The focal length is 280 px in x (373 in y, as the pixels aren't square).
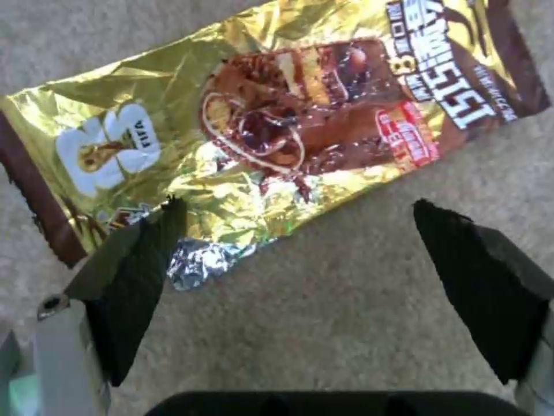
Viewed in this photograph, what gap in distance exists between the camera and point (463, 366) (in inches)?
4.52

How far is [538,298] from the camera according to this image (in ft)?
0.231

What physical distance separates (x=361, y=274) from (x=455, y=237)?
0.035 m

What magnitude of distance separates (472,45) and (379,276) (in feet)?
0.309

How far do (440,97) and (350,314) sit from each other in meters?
0.085

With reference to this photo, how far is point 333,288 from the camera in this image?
11.5cm

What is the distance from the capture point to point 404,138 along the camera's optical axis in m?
0.124

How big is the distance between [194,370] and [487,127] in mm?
149

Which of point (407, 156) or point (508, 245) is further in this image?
point (407, 156)

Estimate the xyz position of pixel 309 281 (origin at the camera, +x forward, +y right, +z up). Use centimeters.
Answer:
(11.5, 1.3, -2.2)

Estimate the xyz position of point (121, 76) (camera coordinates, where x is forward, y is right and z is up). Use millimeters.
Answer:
(120, -67, 43)

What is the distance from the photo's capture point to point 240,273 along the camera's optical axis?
0.117 m

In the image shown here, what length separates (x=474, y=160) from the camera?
12.4 centimetres

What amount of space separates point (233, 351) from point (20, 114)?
116 millimetres

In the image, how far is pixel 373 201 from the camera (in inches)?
4.72

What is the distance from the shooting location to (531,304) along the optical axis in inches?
2.83

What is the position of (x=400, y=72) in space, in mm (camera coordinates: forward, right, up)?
(130, 57, 48)

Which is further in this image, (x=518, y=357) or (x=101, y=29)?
(x=101, y=29)

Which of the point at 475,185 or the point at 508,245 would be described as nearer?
the point at 508,245

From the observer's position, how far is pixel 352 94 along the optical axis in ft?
0.417

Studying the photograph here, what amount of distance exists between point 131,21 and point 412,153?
0.428 ft
